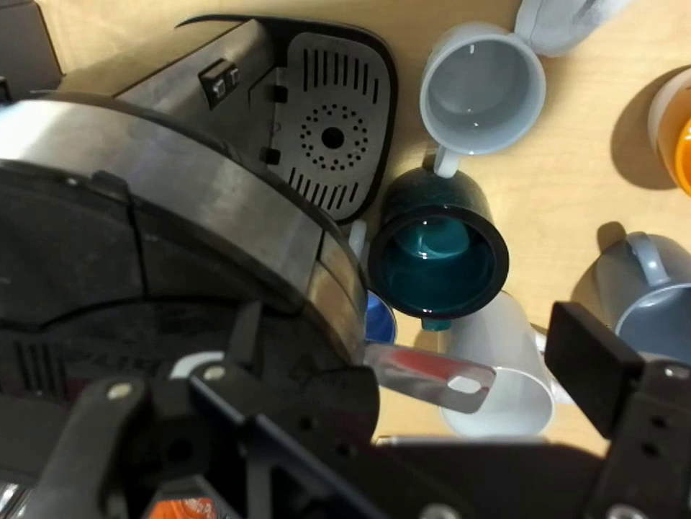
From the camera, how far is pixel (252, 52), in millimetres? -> About 338 mm from the camera.
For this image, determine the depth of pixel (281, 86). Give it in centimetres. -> Roughly 38.6 cm from the viewpoint.
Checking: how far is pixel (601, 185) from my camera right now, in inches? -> About 17.8 in.
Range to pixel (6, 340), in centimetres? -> The camera is 17.2 cm from pixel (6, 340).
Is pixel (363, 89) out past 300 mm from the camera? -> yes
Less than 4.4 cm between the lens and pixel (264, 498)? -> no
